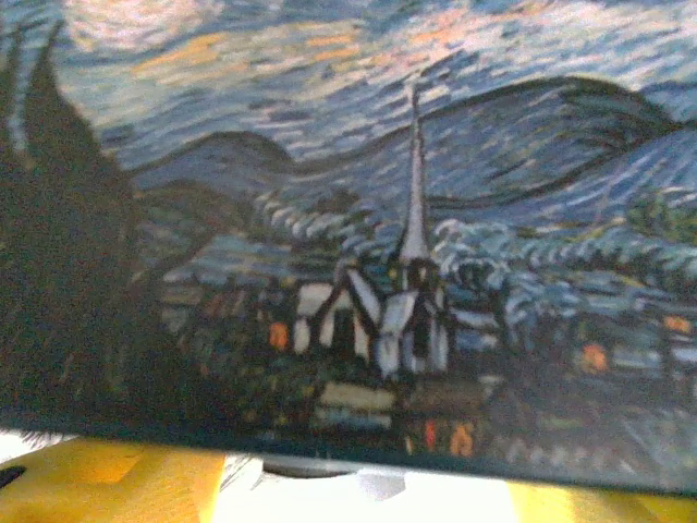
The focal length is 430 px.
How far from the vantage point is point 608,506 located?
0.178ft

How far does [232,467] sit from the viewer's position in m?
0.121

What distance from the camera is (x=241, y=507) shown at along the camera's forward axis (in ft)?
0.395

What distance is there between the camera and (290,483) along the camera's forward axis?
0.120m

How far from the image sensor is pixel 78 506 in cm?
5.9

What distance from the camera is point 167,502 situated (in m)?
0.066

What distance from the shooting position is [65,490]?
2.38 inches
